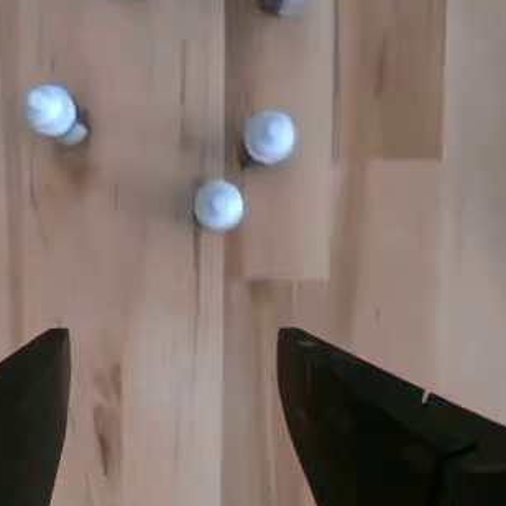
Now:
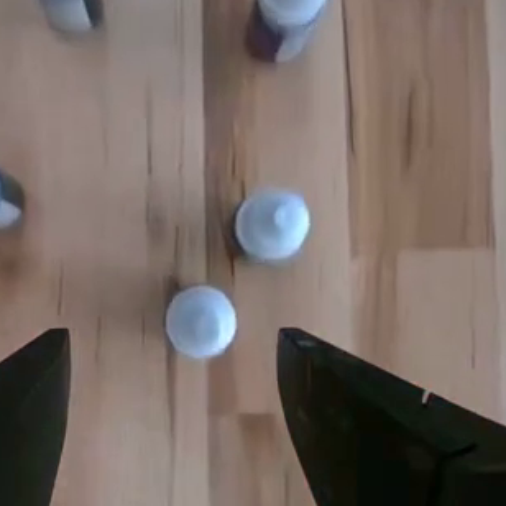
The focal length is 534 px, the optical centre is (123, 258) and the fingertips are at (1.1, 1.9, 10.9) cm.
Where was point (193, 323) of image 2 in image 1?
[213, 204]
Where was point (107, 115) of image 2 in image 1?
[151, 57]
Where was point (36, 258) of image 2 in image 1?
[99, 165]
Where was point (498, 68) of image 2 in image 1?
[454, 15]
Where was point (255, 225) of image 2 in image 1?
[259, 141]
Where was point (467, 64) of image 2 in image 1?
[429, 13]
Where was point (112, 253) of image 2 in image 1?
[154, 160]
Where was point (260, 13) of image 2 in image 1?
out of view
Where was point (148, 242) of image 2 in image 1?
[181, 151]
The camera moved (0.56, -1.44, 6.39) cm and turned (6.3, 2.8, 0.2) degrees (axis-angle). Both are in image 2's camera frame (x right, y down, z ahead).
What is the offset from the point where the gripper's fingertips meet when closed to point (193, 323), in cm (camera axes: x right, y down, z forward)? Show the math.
In image 1: (213, 204)
Lens distortion: small
Corrected for the turn = (213, 204) rotated by (-6.3, -2.8, -0.2) degrees = (186, 263)
Parallax in y = 263 - 323 = -60 px
Pixels from centre = 263 - 258 = 5 px
Depth = (focal length * move down - pixels from centre * move ahead) / parallax = (534 * (-1.44) - 5 * 6.39) / (-60) = (-768.96 - 31.95) / (-60) = -800.91 / (-60) = 13.3 cm
Right of the camera = (x - centre x) * depth / focal length = (193 - 123) * 13.3 / 534 = 1.7 cm
Down from the camera = (y - centre y) * depth / focal length = (323 - 258) * 13.3 / 534 = 1.6 cm
From the fingertips = (right, down, depth) - fingertips = (1.7, 1.6, 13.3) - (1.1, 1.9, 10.9) = (0.6, -0.3, 2.4) cm
Would the fingertips close on that exact spot? no
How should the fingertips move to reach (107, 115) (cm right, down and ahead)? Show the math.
In image 1: (151, 57)
Lens distortion: small
Corrected for the turn = (151, 57) rotated by (-6.3, -2.8, -0.2) degrees = (124, 122)
Parallax in x = 124 - 107 = 17 px
Pixels from centre = 124 - 123 = 1 px
Depth = (focal length * move right - pixels from centre * move ahead) / parallax = (534 * 0.56 - 1 * 6.39) / 17 = (299.04 - 6.39) / 17 = 292.65 / 17 = 17.2 cm
Right of the camera = (x - centre x) * depth / focal length = (107 - 123) * 17.2 / 534 = -0.5 cm
Down from the camera = (y - centre y) * depth / focal length = (115 - 258) * 17.2 / 534 = -4.6 cm
From the fingertips = (right, down, depth) - fingertips = (-0.5, -4.6, 17.2) - (1.1, 1.9, 10.9) = (-1.6, -6.5, 6.3) cm
Would the fingertips close on that exact spot? no
